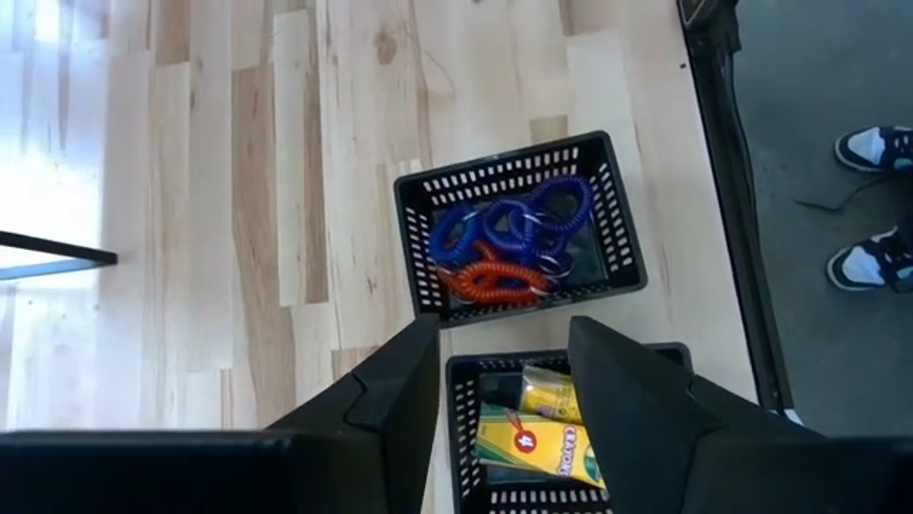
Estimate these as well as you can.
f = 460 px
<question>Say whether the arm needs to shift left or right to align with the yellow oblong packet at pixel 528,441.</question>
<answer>Right.</answer>
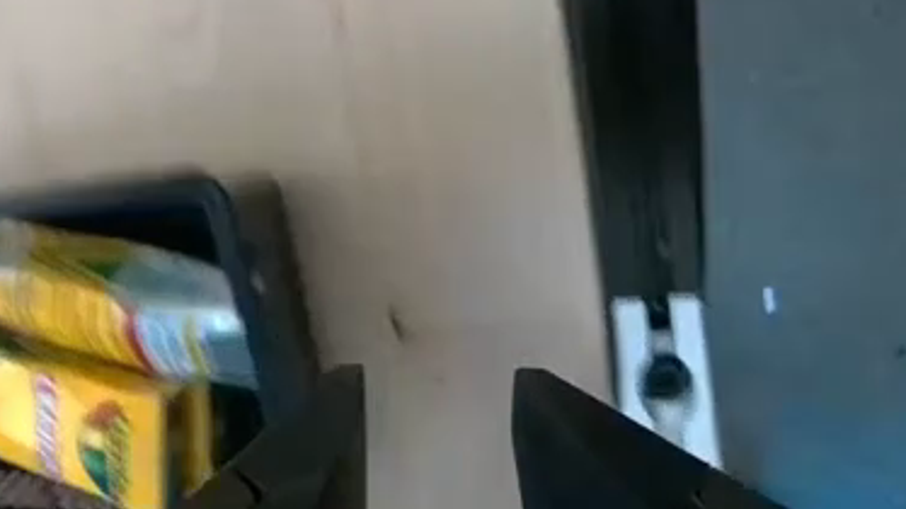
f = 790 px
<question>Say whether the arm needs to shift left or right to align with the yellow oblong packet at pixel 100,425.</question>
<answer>Left.</answer>
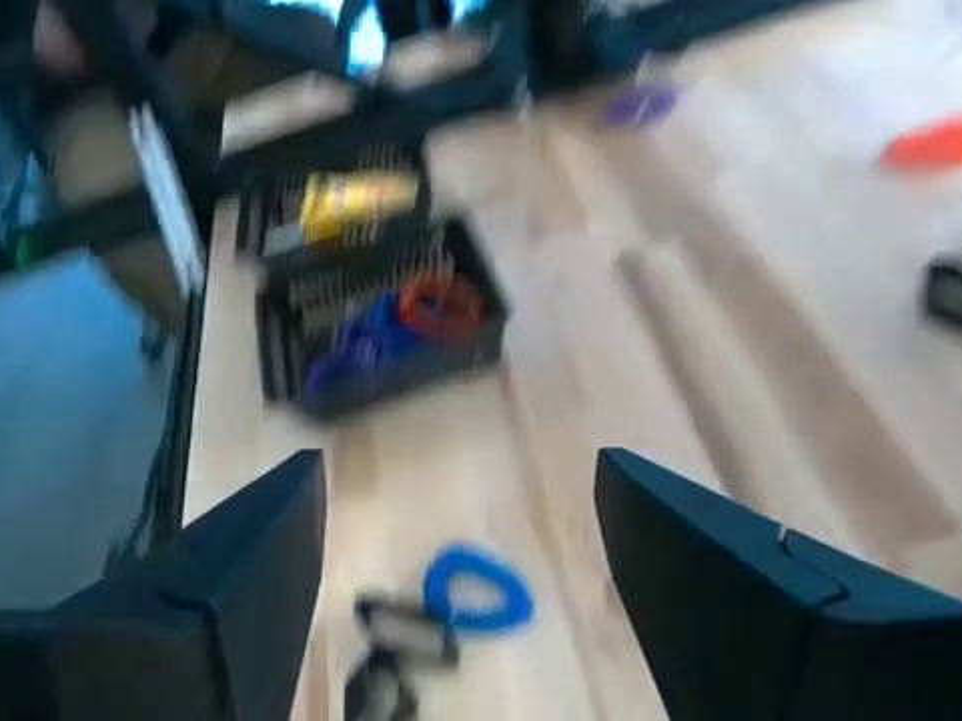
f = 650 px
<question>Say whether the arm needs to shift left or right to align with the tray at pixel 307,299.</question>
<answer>Left.</answer>
